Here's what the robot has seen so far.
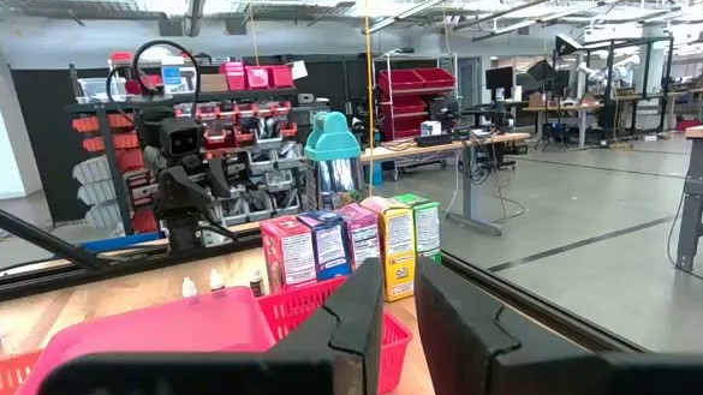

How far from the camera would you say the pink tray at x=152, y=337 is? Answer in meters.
0.41 m
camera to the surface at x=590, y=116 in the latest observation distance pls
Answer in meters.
5.82 m
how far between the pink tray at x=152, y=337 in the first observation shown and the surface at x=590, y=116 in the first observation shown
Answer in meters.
6.79 m
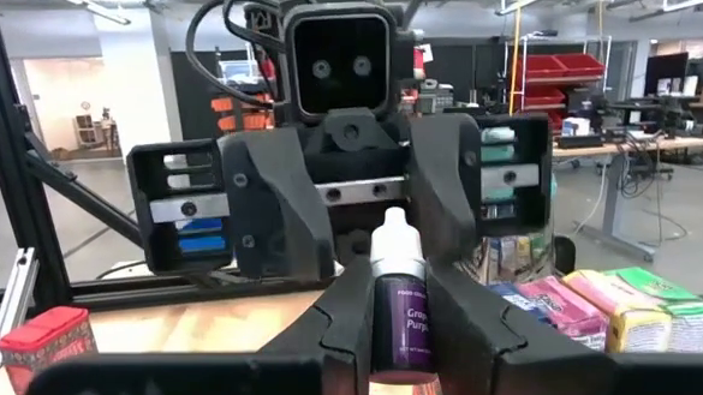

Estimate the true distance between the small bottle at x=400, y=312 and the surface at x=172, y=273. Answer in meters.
0.13 m
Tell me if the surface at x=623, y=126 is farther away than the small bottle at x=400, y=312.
yep
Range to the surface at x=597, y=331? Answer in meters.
0.28 m
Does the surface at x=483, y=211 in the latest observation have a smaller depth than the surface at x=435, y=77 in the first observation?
yep
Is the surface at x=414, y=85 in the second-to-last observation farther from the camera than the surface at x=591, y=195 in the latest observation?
yep
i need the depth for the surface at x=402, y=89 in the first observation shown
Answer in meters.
4.86 m
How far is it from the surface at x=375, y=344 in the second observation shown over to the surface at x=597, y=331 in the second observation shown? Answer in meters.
0.27 m
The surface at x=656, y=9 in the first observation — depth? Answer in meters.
5.23 m
